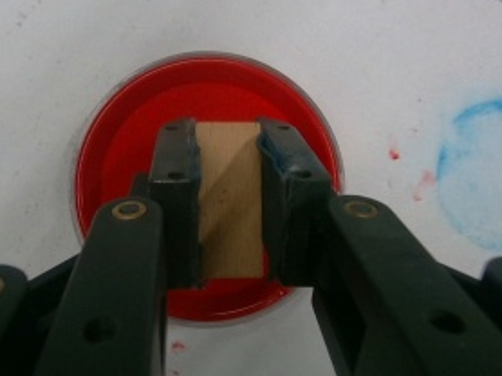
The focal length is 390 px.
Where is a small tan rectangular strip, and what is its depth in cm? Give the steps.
Position in the image: (232, 181)
Edges: (227, 124), (232, 278)
Size in pixels = sqrt((232 - 227)^2 + (278 - 124)^2) = 154 px
True size: about 4.1 cm
Depth = focal length * true size / size in pixels = 390 * 4.1 / 154 = 10.4 cm
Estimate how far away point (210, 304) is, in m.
0.111
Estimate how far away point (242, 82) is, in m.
0.116
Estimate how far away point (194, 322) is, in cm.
11.2
